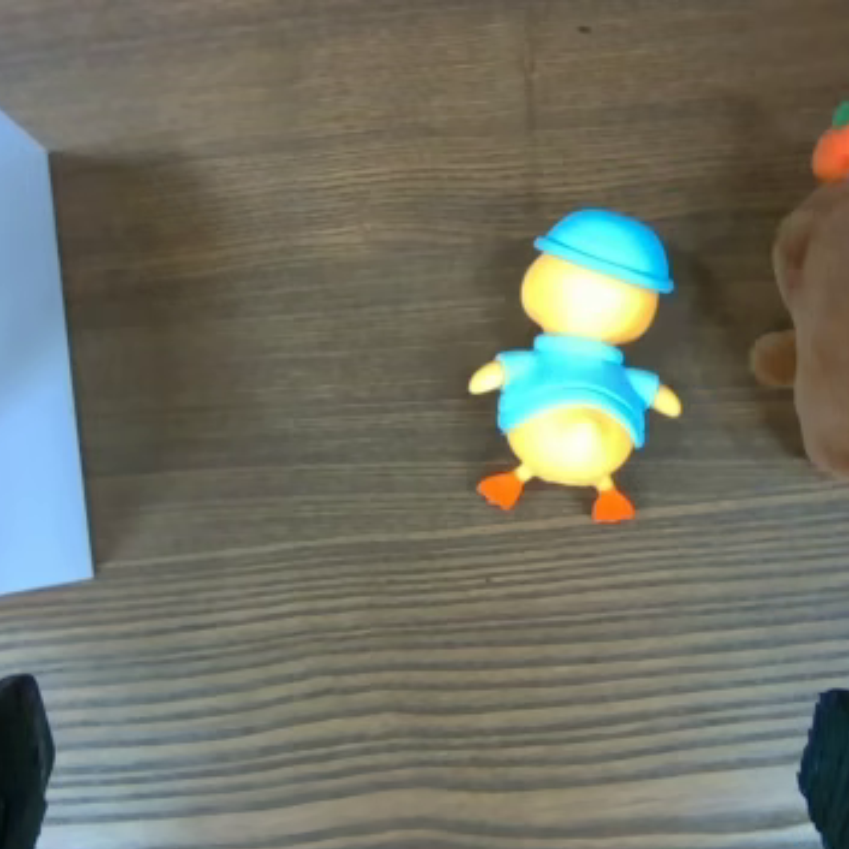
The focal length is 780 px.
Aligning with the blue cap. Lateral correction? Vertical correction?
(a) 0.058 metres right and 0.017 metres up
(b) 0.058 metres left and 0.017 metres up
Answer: (a) 0.058 metres right and 0.017 metres up
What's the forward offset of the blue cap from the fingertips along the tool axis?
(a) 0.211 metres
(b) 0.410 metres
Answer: (a) 0.211 metres
